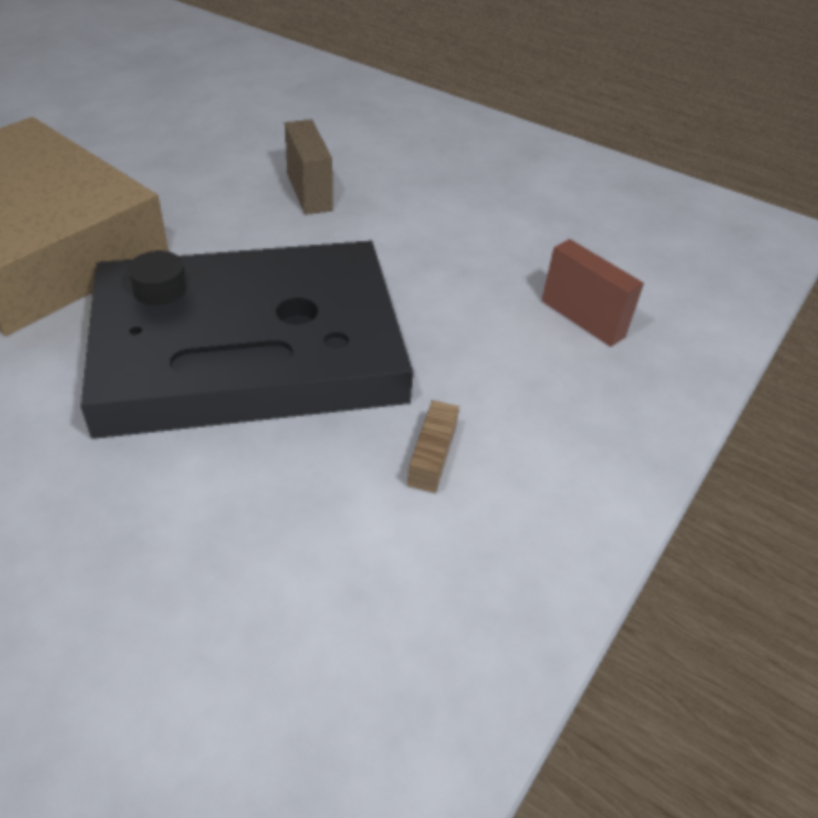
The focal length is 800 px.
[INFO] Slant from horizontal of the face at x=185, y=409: 90°
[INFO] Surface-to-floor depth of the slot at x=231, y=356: 0.5 cm
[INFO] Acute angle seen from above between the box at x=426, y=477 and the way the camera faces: 11°
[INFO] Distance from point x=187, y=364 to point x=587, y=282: 27.8 cm
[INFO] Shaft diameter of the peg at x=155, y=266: 3.7 cm
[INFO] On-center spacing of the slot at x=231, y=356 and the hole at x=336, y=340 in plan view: 6.8 cm
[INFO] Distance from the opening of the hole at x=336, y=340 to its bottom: 0.5 cm
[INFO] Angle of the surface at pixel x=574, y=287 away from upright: 0°
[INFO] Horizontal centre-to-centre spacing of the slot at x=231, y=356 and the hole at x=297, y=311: 6.0 cm
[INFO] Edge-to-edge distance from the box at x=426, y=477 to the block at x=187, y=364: 1.9 cm
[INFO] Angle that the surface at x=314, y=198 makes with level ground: 90°
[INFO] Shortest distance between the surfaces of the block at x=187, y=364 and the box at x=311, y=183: 8.5 cm
